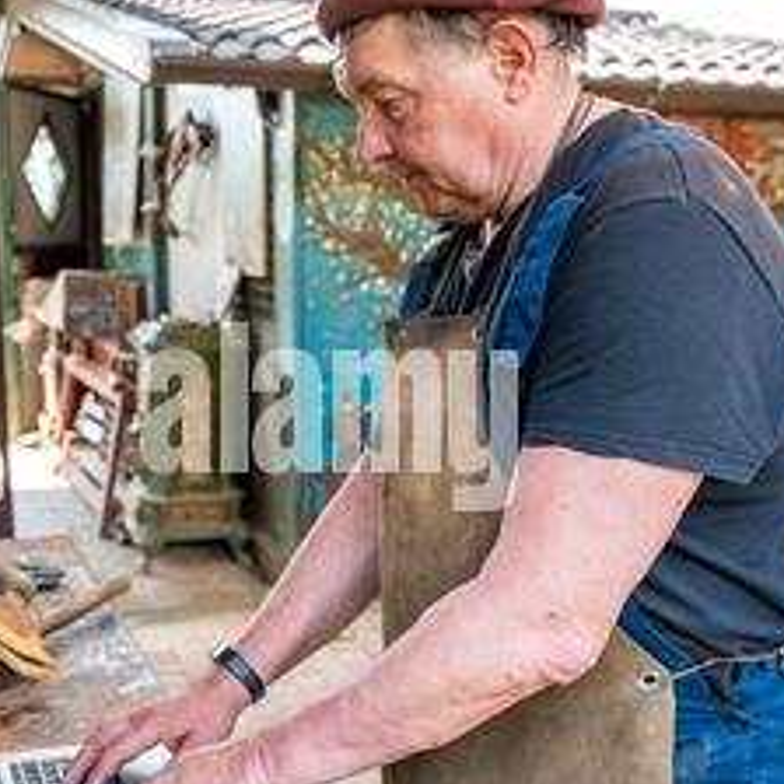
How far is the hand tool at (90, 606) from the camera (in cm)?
226.6
